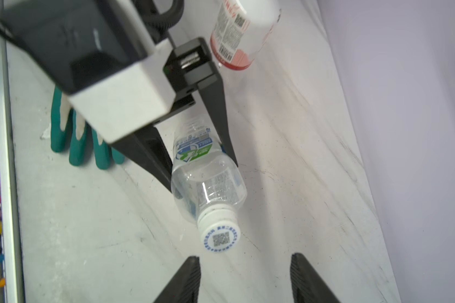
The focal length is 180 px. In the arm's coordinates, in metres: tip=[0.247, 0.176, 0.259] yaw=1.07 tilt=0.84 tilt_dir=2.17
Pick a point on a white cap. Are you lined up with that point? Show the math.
White cap: pixel (220, 236)
Where the gripper would land if lowered vertically: (221, 251)
Gap right in the image ~ -0.002 m
Gap up in the image ~ 0.010 m
Image right, in the arm's axes = (cos(yaw), sin(yaw)) = (cos(1.07), sin(1.07)) = (0.480, 0.877)
Image up, in the arm's axes = (-sin(yaw), cos(yaw)) = (-0.877, 0.480)
Move = gap right * image right + gap up * image up = -0.002 * (0.480, 0.877) + 0.010 * (-0.877, 0.480) = (-0.010, 0.003) m
Target = tip + move = (0.247, 0.176) + (-0.010, 0.003) = (0.237, 0.179) m
Length of the move = sqrt((-0.010)**2 + 0.003**2) = 0.010 m
Lined up (within 0.02 m)? 0.010 < 0.02, so yes
